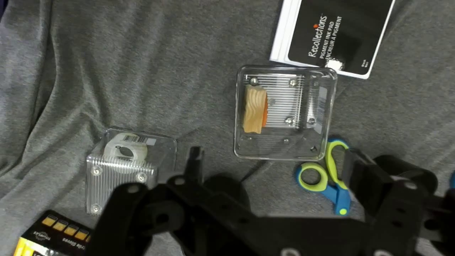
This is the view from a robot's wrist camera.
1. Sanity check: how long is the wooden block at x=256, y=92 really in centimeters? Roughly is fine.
5
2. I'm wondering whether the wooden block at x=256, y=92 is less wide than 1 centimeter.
Nope.
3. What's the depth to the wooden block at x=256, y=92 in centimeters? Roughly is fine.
29
